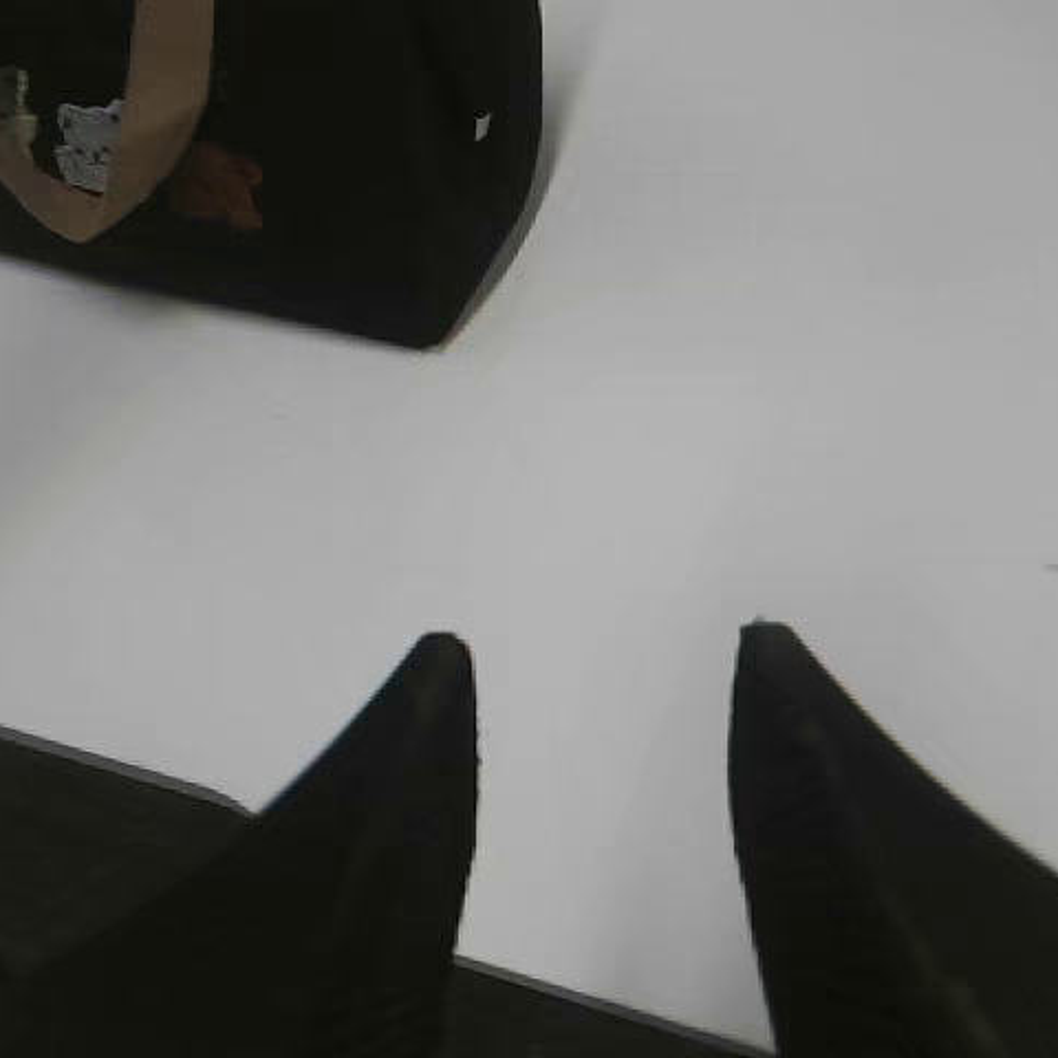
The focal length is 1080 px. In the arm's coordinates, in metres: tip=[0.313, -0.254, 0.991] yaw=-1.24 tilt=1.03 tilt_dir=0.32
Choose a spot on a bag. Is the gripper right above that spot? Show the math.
Bag: pixel (351, 155)
Spot straight below the gripper: (586, 1033)
Gap right in the picture ≈ -0.082 m
Gap up in the picture ≈ 0.267 m
Picture right, in the arm's axes = (cos(yaw), sin(yaw)) = (cos(-1.24), sin(-1.24)) = (0.325, -0.946)
Picture up, in the arm's axes = (-sin(yaw), cos(yaw)) = (0.946, 0.325)
Move = gap right × picture right + gap up × picture up = -0.082 × (0.325, -0.946) + 0.267 × (0.946, 0.325) = (0.226, 0.164) m
New position = tip + move = (0.313, -0.254) + (0.226, 0.164) = (0.539, -0.090) m
Distance to move = √(0.226² + 0.164²) = 0.279 m
Lined up (within 0.02 m)? 0.279 ≥ 0.02, so no
